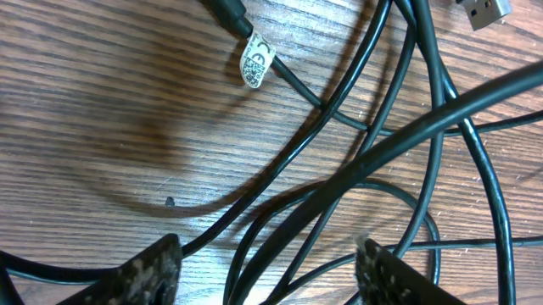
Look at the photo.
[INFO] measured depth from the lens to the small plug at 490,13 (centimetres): 10.1
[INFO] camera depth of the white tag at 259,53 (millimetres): 92
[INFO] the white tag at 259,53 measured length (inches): 0.6
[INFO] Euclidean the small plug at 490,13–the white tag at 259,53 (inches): 3.4
